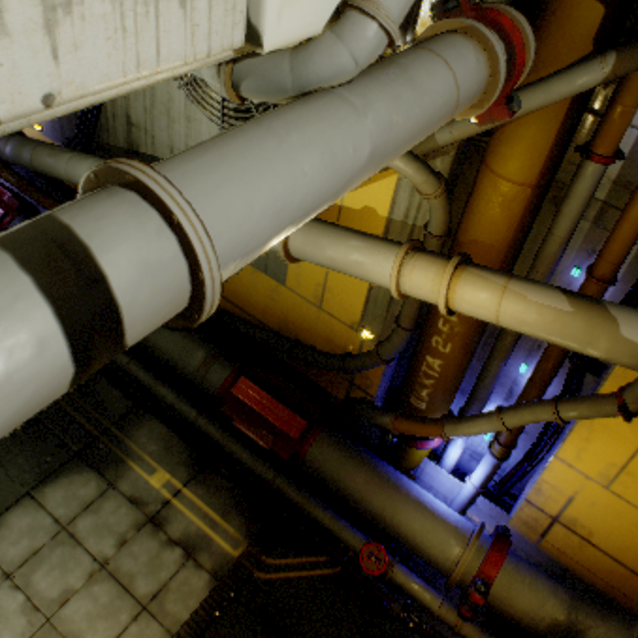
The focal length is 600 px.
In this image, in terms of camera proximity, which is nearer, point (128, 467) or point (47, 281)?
point (47, 281)

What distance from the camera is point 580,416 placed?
6.62m

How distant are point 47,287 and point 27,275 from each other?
6cm

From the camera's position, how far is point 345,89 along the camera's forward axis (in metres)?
2.66

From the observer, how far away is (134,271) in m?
1.81

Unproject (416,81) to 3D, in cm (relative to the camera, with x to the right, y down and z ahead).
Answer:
(51, -123, 293)

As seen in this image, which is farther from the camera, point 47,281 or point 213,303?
point 213,303

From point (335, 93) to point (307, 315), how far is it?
6609 millimetres

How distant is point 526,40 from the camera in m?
3.77

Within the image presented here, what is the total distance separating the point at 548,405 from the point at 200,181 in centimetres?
588

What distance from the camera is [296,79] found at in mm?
2638

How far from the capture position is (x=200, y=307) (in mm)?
2052

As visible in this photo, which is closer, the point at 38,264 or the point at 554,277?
the point at 38,264

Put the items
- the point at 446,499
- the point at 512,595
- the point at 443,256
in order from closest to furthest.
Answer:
1. the point at 443,256
2. the point at 512,595
3. the point at 446,499

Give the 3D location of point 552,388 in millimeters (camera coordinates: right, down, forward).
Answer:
(2967, 825, 7735)

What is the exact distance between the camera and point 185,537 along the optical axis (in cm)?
851

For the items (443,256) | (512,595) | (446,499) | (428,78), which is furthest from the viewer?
(446,499)

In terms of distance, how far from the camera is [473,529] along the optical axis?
828cm

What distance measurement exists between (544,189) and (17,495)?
769 cm

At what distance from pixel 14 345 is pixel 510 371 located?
7.23 metres

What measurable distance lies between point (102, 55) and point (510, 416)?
6389mm

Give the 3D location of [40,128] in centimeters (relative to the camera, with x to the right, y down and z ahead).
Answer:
(-509, -354, 1082)

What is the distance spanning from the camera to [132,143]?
31.1ft
